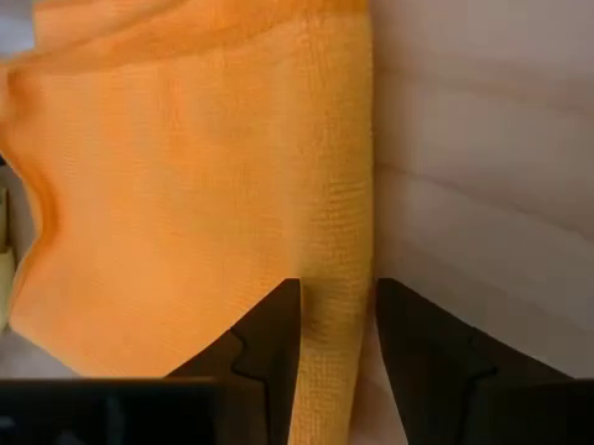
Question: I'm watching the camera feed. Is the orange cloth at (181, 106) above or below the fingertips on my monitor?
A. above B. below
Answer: A

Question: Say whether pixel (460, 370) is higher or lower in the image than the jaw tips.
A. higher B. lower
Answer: B

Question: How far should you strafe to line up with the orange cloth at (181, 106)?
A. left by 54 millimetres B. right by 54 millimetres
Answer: A

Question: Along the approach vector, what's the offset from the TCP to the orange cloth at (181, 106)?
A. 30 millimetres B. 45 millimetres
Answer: B

